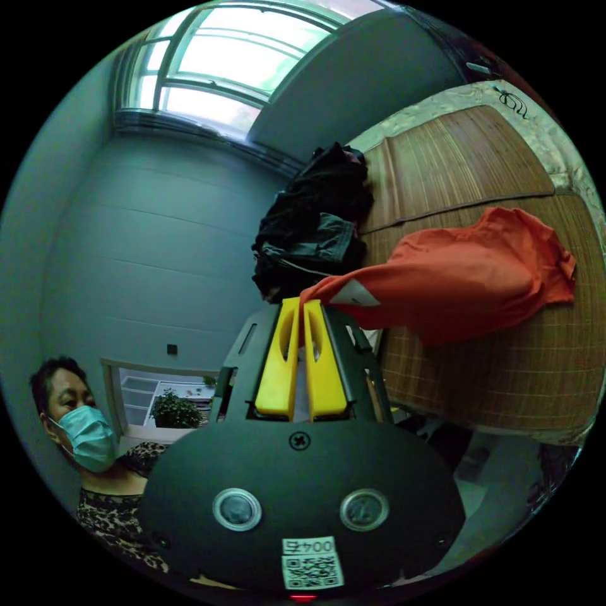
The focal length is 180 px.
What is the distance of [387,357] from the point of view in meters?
0.563

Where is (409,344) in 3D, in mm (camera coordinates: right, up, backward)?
(347, -124, -504)

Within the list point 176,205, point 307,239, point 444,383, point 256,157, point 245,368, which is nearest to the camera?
point 245,368

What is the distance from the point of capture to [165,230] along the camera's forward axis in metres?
1.229

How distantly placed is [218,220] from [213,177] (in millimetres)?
554

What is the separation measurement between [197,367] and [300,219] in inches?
59.06

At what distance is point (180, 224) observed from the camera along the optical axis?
1.314m

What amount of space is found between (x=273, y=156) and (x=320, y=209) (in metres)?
1.581

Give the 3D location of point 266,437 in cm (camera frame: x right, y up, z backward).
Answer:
(-1.2, -4.1, -4.5)

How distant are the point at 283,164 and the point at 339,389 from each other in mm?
2355

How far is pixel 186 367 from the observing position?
1.320 metres

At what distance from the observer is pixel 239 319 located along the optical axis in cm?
164.9

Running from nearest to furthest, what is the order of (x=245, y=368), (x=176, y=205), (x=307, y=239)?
(x=245, y=368), (x=307, y=239), (x=176, y=205)

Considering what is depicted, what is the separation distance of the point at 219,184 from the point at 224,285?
3.687 ft

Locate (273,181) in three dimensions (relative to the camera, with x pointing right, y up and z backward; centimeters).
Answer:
(-38.1, 157.2, -186.9)

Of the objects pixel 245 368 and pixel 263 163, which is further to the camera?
pixel 263 163

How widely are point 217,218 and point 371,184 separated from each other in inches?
58.25

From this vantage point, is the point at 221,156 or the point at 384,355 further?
the point at 221,156

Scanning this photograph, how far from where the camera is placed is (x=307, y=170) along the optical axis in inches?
32.43

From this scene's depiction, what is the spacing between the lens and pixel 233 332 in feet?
5.270

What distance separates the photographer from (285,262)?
2.783 ft

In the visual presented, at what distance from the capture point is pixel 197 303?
4.670 ft

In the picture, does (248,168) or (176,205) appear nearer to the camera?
(176,205)
